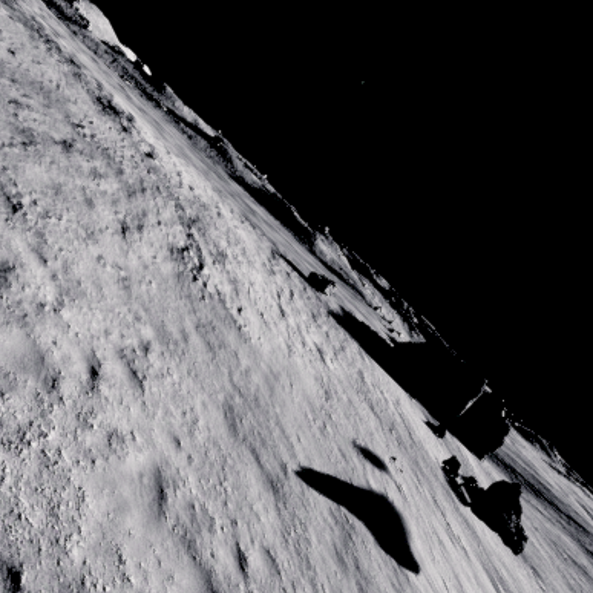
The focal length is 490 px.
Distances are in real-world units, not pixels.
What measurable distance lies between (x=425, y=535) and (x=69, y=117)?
19611 millimetres

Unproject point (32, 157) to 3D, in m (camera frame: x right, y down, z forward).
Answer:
(-6.14, -3.23, 11.66)

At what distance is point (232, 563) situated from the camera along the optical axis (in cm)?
785

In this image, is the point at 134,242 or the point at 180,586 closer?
the point at 180,586

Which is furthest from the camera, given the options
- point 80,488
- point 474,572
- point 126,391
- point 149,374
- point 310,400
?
point 474,572

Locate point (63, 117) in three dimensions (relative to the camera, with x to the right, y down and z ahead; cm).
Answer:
(-726, -557, 1562)

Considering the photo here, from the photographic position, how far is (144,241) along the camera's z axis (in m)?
14.3

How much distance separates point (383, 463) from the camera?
67.9 feet

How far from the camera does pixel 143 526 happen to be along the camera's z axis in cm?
677

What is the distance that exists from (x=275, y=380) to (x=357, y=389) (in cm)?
1127

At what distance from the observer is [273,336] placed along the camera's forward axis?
1915cm

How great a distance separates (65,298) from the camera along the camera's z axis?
903 centimetres

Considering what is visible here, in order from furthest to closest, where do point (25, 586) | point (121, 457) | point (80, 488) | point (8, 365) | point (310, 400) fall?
1. point (310, 400)
2. point (121, 457)
3. point (8, 365)
4. point (80, 488)
5. point (25, 586)

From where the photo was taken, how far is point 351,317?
4743 cm

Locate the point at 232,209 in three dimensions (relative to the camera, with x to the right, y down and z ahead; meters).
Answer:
(-4.64, -6.29, 35.97)

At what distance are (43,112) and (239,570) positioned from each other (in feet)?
43.8

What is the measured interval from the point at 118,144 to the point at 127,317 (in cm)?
1088

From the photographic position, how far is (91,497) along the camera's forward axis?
636 cm

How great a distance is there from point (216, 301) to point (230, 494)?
7.96m

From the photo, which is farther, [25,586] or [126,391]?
[126,391]

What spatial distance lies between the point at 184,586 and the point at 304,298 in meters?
25.0

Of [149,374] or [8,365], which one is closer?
[8,365]

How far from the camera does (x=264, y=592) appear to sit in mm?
8038
